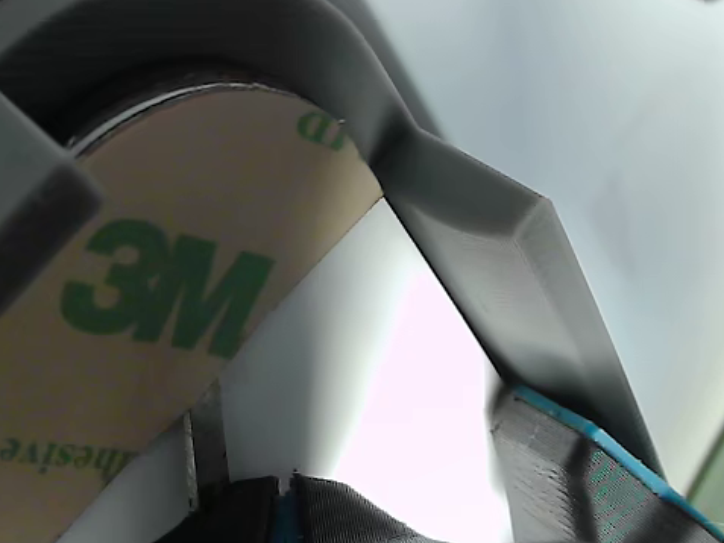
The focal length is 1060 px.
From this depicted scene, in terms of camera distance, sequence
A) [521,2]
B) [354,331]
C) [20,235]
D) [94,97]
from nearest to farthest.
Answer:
[20,235]
[94,97]
[354,331]
[521,2]

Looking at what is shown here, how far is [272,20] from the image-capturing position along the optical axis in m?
0.103

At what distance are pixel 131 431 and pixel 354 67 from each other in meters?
0.046

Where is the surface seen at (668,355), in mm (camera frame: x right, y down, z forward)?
(128, 35, 423)

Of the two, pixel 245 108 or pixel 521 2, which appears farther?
pixel 521 2

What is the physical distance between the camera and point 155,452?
111 mm

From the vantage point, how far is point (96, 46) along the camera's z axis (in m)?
0.092

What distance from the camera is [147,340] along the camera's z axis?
103 millimetres

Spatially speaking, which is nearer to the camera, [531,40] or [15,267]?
[15,267]

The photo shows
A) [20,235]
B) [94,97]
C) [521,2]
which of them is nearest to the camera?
[20,235]

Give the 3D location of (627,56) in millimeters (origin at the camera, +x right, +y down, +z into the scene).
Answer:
(82, -67, 310)

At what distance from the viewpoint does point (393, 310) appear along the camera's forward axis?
0.127m

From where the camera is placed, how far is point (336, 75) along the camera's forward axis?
0.365 feet

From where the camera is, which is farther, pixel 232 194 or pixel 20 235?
pixel 232 194

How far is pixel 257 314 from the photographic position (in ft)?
0.367

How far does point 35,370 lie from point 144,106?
0.088ft

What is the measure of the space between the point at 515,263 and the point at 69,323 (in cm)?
4.8

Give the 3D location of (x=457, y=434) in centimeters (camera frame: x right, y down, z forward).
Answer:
(1.4, 2.3, 14.9)

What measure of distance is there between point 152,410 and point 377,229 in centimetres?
3.2

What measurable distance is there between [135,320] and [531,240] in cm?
4.2

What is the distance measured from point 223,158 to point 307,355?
0.100ft

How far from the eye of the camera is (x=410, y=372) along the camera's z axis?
0.443ft

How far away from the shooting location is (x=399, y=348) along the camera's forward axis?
0.131 metres
